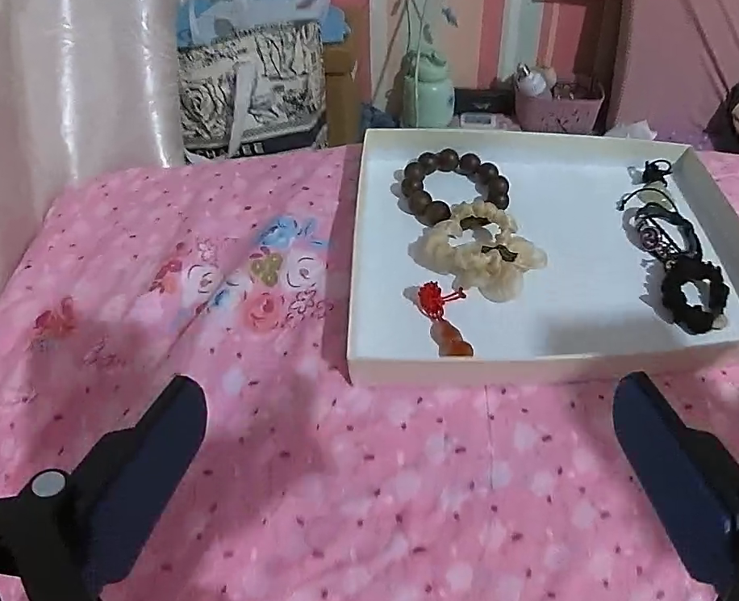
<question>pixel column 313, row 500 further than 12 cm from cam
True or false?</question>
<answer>true</answer>
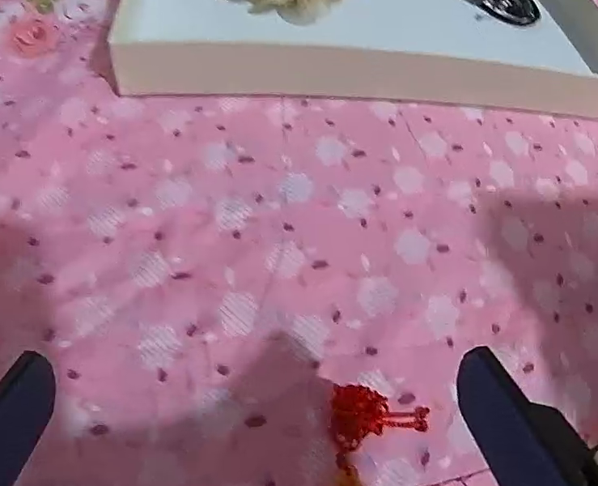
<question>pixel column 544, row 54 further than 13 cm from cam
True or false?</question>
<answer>true</answer>
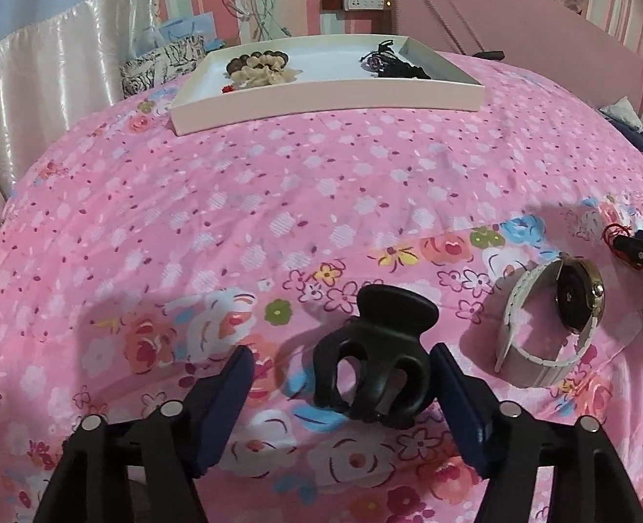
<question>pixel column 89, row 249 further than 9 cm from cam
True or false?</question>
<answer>true</answer>
